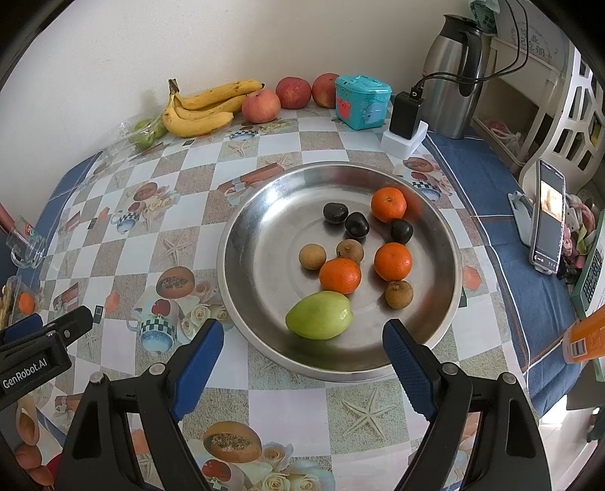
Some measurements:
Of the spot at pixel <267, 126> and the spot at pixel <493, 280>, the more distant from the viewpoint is the spot at pixel <267, 126>.
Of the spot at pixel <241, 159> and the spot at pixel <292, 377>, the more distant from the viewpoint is the spot at pixel <241, 159>.
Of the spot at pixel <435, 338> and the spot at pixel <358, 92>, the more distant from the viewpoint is the spot at pixel <358, 92>.
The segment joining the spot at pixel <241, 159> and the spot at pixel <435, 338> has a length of 33.7 centimeters.
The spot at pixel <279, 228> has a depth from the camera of 25.5 centimeters.
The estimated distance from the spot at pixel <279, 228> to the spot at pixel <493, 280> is 26.5 centimeters.
